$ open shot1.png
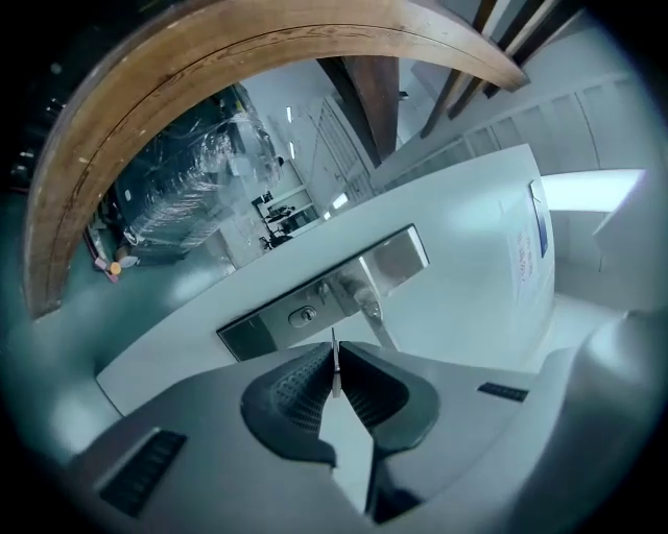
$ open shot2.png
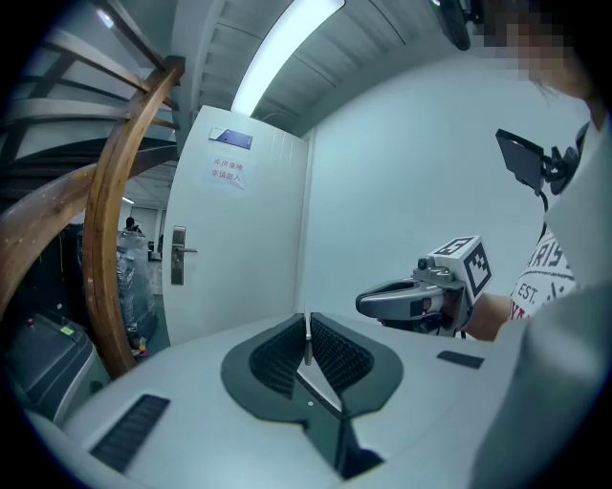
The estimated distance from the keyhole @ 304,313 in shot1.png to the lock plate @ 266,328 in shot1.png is 58 mm.
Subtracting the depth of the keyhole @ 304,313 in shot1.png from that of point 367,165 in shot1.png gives 1890 mm.
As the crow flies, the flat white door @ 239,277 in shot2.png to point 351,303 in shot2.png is 729 mm.
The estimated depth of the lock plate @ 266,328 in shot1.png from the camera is 201 mm.
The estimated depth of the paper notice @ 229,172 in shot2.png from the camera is 847 mm.
